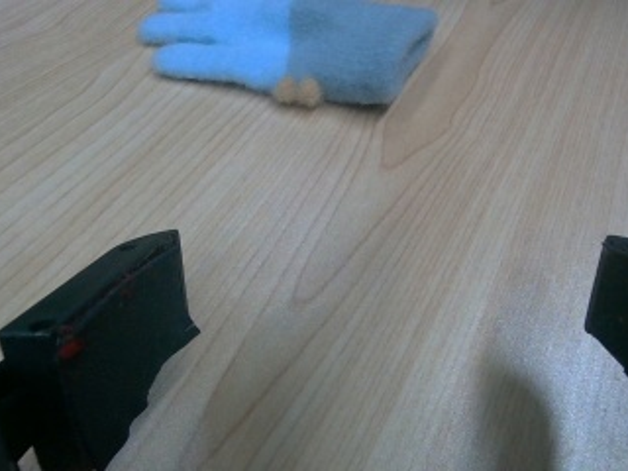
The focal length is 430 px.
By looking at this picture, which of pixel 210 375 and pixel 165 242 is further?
pixel 210 375

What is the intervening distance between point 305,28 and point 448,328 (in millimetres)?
137

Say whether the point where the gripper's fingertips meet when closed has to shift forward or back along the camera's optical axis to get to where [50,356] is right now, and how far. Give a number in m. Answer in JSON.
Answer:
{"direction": "back", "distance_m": 0.053}

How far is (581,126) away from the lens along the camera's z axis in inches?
6.12

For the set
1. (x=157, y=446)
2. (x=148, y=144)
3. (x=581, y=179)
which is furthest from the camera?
(x=148, y=144)

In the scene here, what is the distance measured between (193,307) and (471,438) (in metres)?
0.080

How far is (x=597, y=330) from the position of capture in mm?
82

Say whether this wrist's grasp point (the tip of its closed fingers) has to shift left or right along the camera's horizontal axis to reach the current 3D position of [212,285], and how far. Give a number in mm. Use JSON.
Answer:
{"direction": "left", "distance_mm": 48}

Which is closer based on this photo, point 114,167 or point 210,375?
point 210,375

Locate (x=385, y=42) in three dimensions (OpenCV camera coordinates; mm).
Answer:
(27, -73, 159)

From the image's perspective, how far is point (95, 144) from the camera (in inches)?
6.42

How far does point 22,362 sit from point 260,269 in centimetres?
7.2

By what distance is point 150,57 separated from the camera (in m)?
0.194

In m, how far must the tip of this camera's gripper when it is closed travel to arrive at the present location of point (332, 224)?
0.029

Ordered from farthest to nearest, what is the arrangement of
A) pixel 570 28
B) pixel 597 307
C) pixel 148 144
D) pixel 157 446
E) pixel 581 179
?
pixel 570 28
pixel 148 144
pixel 581 179
pixel 157 446
pixel 597 307

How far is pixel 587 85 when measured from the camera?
16.9 cm

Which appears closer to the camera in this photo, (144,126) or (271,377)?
(271,377)

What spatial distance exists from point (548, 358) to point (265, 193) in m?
0.098

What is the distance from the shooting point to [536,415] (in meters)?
0.100

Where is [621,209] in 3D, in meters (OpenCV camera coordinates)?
(0.102, -0.009, 0.133)

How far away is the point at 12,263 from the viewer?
13.5 cm

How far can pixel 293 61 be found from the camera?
16.8cm

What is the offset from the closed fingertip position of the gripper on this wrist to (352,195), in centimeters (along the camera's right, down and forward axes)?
(-0.6, -2.1, 3.0)

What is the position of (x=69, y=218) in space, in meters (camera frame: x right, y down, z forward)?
(-0.079, -0.005, 0.143)

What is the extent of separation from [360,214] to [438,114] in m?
0.059

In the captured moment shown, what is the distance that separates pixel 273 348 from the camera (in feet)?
0.374
